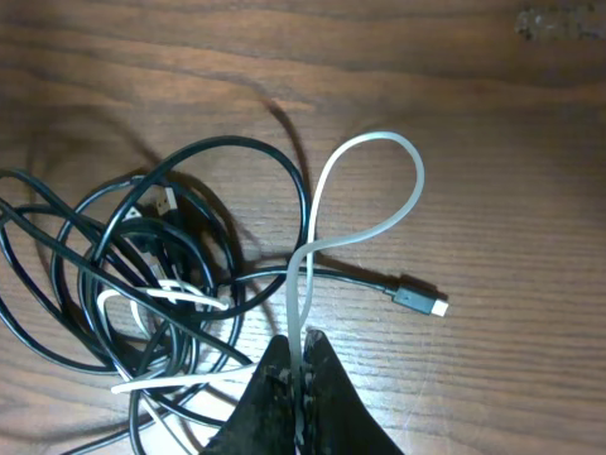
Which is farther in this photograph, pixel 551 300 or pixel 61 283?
pixel 61 283

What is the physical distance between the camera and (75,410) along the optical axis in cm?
23.4

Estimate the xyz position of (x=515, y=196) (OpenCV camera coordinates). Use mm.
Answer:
(105, -15, 207)

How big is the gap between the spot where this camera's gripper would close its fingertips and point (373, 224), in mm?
130

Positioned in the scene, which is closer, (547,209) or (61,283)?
(547,209)

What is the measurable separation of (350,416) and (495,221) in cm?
17.3

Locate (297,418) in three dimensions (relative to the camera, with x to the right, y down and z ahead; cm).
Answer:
(-0.1, 2.9, 6.2)

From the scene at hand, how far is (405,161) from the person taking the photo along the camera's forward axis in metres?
0.210

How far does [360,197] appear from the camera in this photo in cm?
21.3

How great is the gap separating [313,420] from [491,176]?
0.581 feet

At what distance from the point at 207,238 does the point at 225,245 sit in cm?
1.2

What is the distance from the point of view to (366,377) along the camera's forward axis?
0.716 feet

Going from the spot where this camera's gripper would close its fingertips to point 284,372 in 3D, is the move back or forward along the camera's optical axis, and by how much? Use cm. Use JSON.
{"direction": "back", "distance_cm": 1.8}

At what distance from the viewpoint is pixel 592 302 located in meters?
0.206

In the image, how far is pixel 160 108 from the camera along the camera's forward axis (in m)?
0.220

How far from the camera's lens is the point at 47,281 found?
23.1 centimetres

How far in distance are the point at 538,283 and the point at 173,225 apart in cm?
18.8

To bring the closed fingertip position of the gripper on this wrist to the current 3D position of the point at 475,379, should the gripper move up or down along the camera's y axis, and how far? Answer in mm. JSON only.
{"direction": "down", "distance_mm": 44}

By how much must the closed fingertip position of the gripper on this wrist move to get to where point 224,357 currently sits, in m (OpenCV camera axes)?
(-0.038, 0.033, 0.119)

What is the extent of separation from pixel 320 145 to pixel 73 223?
5.31 inches

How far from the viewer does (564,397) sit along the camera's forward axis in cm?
21.0

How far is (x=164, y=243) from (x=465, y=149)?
161mm

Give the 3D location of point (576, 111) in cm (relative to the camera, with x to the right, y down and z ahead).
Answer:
(13.2, -5.6, 20.2)

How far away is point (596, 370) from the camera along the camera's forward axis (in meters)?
0.208
